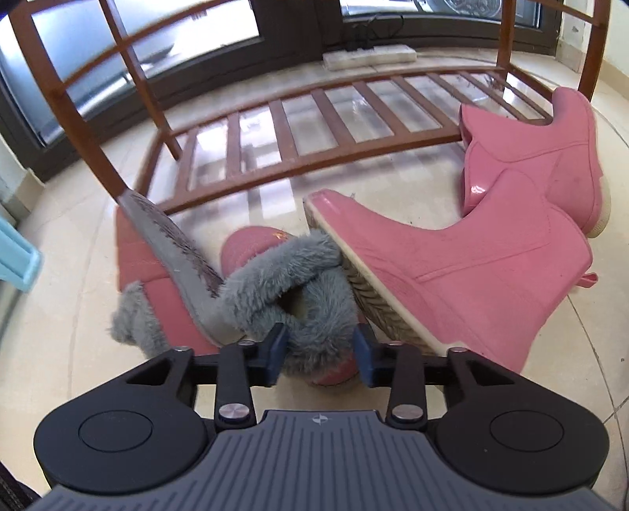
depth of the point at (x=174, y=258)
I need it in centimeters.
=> 22.6 centimeters
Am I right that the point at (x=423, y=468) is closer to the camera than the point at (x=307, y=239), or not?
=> yes
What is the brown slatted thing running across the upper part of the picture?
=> A shoe rack
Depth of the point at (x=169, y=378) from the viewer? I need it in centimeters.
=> 7.0 centimeters
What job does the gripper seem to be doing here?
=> It seems to be tidying footwear, perhaps putting it on the rack.
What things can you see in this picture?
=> Pink boots, fur-trimmed slippers, a slatted rack, a tiled floor, a gripper
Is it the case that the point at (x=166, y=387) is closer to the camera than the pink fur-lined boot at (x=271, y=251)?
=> yes
